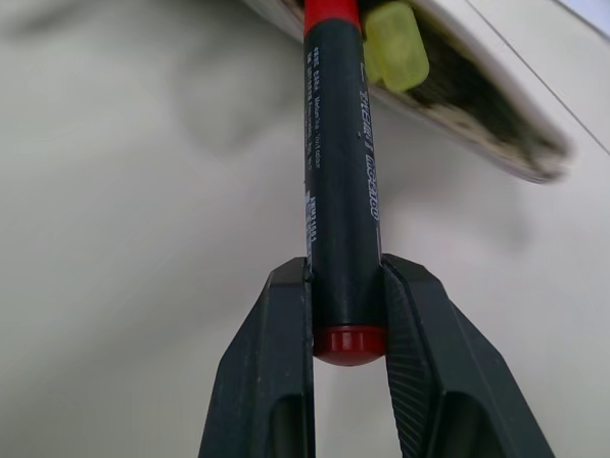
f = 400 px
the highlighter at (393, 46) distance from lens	0.13 meters.
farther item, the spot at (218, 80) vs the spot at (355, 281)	The spot at (218, 80).
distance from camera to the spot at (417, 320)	0.07 meters.
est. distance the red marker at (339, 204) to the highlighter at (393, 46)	0.07 meters.
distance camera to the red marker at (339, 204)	0.09 meters.
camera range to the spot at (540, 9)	0.32 meters.
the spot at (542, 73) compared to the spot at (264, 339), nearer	The spot at (264, 339).
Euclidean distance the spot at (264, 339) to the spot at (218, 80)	0.15 meters.
